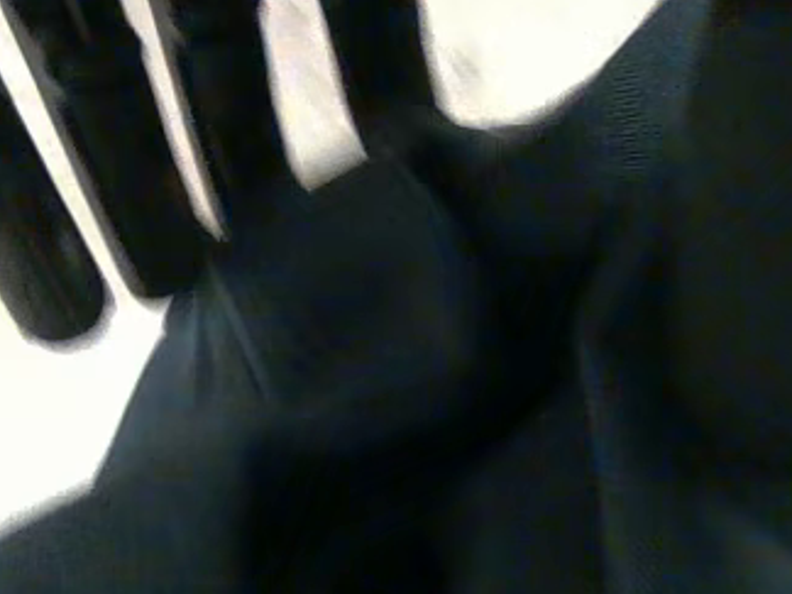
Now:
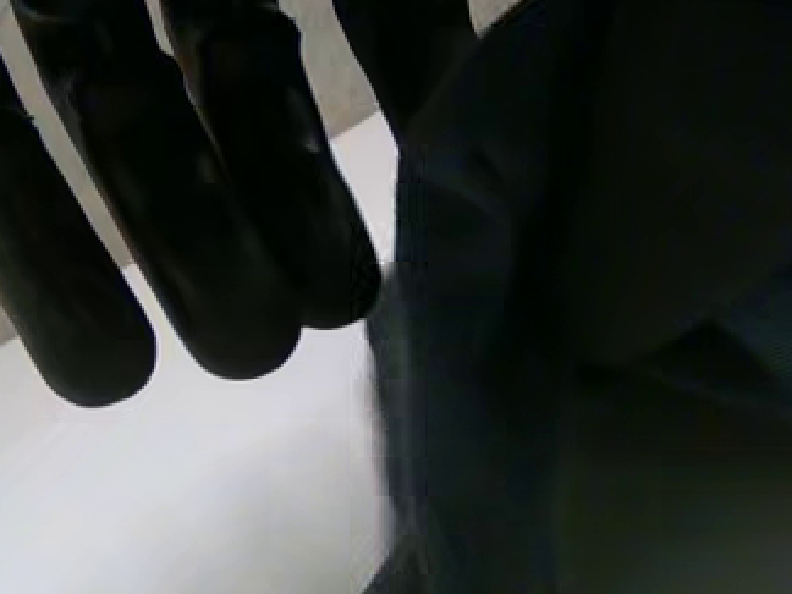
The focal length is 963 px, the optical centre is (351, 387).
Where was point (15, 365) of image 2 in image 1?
out of view
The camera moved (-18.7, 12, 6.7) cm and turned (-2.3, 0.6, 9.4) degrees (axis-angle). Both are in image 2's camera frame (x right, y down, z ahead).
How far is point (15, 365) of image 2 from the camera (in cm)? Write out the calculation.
Same point in image 1: out of view, so can't triangulate
Depth ≈ 53.0 cm
